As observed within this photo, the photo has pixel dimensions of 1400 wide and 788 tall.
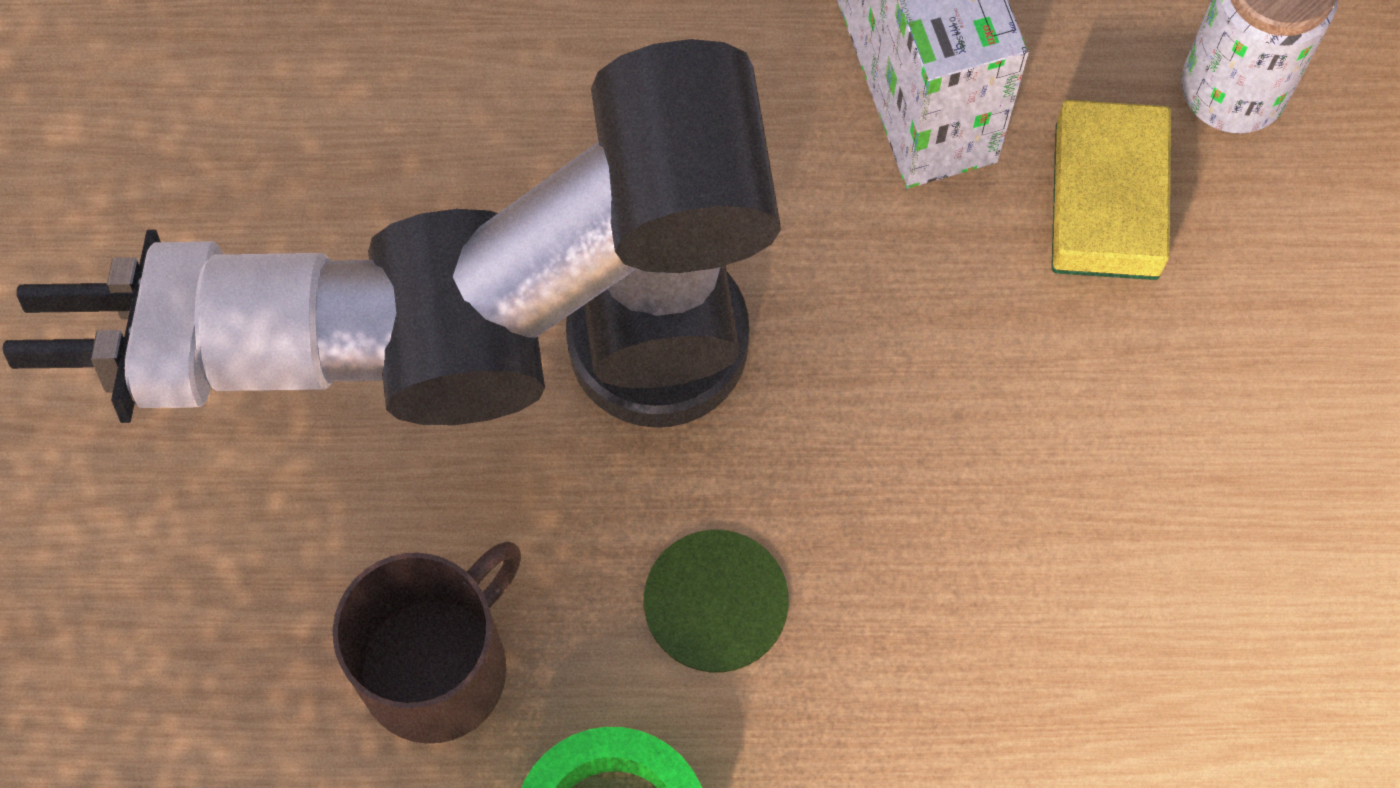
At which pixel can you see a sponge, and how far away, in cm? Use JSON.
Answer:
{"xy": [1111, 190], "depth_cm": 151.4}

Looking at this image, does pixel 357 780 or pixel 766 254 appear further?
pixel 766 254

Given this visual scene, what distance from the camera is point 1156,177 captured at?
1.517 metres

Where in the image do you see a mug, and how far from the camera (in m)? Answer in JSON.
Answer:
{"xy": [425, 642], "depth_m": 1.456}

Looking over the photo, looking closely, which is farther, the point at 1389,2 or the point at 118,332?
the point at 1389,2

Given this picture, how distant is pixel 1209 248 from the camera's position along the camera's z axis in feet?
5.054

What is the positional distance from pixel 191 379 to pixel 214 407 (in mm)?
216

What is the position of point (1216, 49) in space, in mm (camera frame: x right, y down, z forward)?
(317, -211, 1485)

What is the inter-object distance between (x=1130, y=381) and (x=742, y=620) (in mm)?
288

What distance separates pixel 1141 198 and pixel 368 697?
0.570 metres

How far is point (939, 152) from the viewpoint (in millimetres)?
1512

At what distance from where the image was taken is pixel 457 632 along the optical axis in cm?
145.8

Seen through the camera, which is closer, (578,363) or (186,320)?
(186,320)

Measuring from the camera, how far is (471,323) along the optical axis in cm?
127.8

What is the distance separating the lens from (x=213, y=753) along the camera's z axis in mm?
1439

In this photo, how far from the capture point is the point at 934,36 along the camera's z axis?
141.2cm

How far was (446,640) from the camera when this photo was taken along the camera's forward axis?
4.777 ft

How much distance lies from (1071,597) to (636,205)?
421 millimetres

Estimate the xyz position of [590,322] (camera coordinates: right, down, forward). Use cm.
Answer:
(-6.4, -4.2, 141.2)
